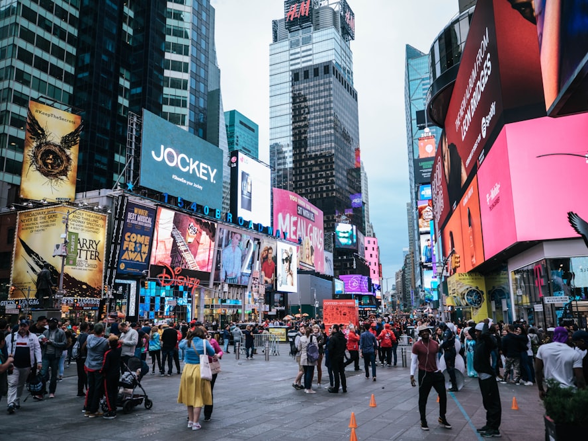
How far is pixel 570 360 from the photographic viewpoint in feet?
23.3

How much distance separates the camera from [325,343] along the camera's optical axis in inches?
681

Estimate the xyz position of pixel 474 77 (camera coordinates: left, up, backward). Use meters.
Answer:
(-11.50, 9.10, -29.12)

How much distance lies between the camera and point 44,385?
12.5 meters

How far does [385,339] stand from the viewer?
2128cm

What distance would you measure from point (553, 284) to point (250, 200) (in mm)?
49965

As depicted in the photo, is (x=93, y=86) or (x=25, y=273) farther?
(x=93, y=86)

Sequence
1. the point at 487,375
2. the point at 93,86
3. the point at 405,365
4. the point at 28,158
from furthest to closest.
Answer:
the point at 93,86 → the point at 28,158 → the point at 405,365 → the point at 487,375

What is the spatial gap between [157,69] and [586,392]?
8442 cm

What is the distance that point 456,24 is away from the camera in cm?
4109

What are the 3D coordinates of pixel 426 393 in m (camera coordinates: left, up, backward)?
(-2.53, -3.29, -8.72)

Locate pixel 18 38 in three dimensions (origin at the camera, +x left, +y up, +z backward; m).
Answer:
(36.09, 23.80, -59.83)

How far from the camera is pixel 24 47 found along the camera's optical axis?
199 feet

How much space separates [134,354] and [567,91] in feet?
46.7

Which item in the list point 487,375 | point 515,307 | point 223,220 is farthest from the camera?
point 223,220

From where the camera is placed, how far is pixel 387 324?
21372mm

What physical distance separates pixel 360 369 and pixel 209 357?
12156 millimetres

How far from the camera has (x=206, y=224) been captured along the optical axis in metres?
53.5

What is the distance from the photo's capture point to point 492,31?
935 inches

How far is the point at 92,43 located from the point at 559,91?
76.4 metres

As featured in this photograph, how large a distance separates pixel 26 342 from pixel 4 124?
5749 cm

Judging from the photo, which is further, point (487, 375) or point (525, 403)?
point (525, 403)

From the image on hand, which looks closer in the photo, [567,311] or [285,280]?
[567,311]
